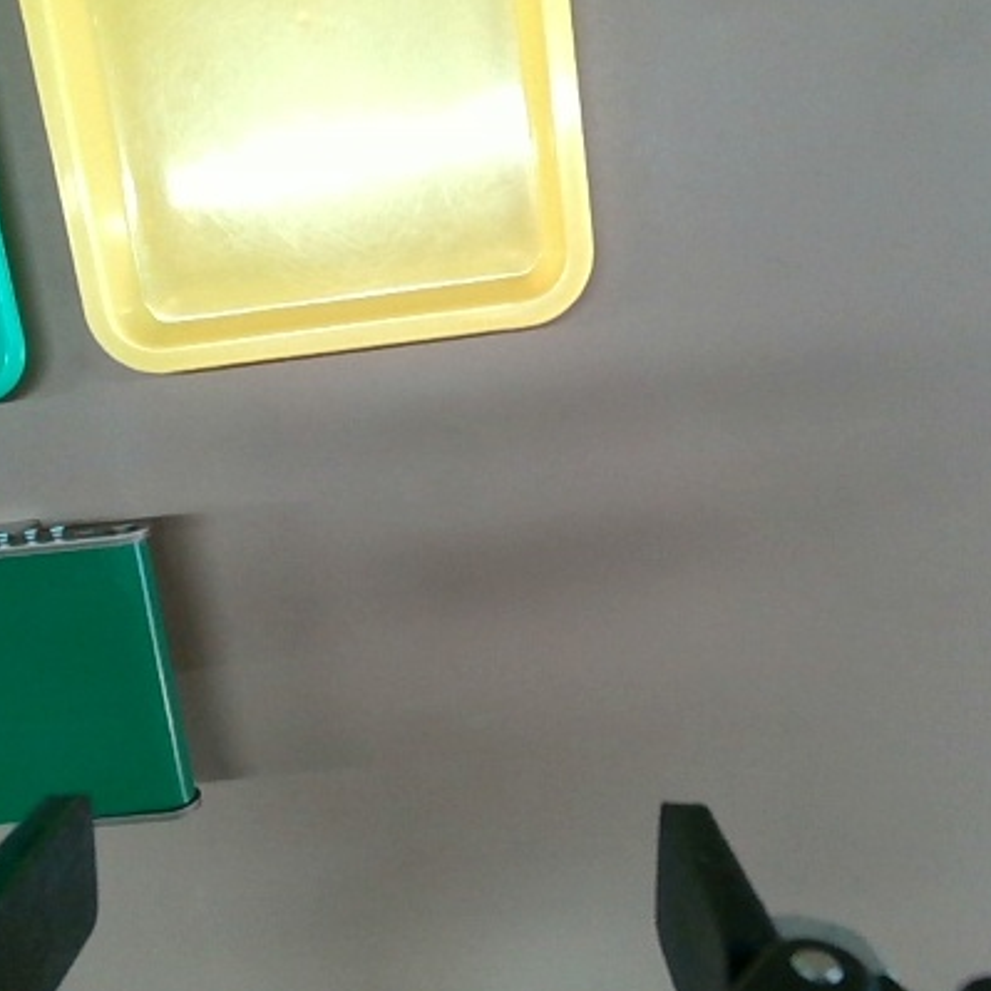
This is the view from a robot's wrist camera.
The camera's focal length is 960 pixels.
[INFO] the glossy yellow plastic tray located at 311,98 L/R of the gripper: Left
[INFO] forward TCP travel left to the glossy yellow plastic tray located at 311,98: 36 cm
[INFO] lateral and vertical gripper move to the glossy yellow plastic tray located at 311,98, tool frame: Left by 6 cm; up by 22 cm
